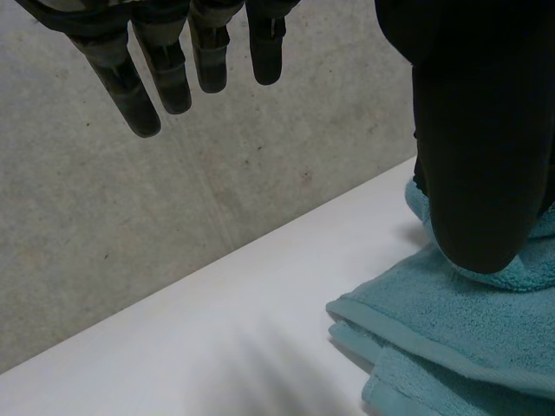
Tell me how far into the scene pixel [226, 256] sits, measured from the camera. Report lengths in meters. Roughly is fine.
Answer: Around 0.67 meters
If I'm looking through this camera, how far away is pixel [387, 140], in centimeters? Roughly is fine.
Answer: Around 82 centimeters
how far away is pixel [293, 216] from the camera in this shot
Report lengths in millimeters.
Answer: Around 734 millimeters
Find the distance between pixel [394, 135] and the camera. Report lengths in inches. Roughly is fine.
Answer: Around 33 inches
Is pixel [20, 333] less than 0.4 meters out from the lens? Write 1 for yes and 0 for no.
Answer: 0
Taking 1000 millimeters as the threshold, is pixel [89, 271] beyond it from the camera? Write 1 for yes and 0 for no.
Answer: 0
